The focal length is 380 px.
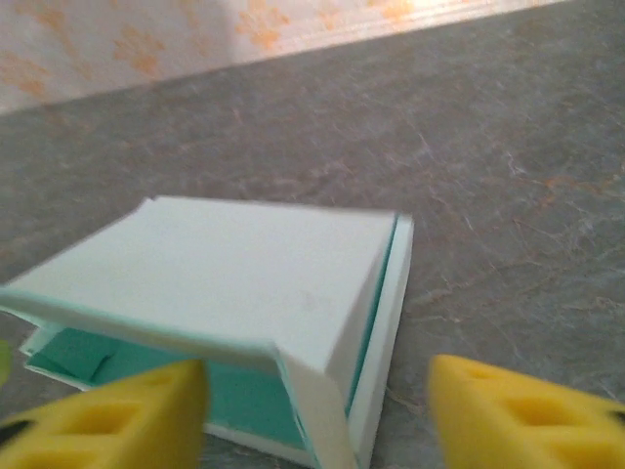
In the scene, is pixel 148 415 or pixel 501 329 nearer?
pixel 148 415

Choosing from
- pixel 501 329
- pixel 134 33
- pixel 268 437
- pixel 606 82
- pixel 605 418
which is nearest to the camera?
pixel 605 418

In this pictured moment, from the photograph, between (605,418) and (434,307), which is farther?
(434,307)

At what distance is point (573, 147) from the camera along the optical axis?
0.813ft

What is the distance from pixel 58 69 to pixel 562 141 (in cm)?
51.1

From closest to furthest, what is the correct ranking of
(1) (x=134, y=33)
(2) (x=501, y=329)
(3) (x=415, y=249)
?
1. (2) (x=501, y=329)
2. (3) (x=415, y=249)
3. (1) (x=134, y=33)

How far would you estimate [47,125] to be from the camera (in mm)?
419

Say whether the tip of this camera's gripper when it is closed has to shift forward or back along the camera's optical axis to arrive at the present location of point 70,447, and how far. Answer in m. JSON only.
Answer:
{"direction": "back", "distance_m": 0.035}

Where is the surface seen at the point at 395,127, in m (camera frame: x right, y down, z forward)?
(0.061, -0.081, 0.298)

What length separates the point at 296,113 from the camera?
33.8 cm

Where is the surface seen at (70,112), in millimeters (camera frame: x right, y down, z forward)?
(-279, -135, 429)

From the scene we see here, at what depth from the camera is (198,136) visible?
0.343 metres

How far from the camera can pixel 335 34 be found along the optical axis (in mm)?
414

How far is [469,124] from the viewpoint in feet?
0.931

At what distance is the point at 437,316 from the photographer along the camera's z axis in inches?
7.39

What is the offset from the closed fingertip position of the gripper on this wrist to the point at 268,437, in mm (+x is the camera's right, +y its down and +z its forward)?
(-20, 48, 61)

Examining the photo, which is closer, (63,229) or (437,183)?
(437,183)

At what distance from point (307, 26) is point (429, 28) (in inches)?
5.15

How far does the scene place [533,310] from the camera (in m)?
0.181

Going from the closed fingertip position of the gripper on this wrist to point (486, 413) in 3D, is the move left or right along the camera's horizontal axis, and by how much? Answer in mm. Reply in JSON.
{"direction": "right", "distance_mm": 29}

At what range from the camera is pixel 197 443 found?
0.087 metres

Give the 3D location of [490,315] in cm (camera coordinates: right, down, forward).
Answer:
(8.4, 4.0, 18.3)

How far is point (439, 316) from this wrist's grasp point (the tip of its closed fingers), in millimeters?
112

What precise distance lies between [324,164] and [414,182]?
2.68 inches

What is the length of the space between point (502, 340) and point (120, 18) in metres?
0.458

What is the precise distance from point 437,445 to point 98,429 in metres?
0.129

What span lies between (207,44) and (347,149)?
23.9cm
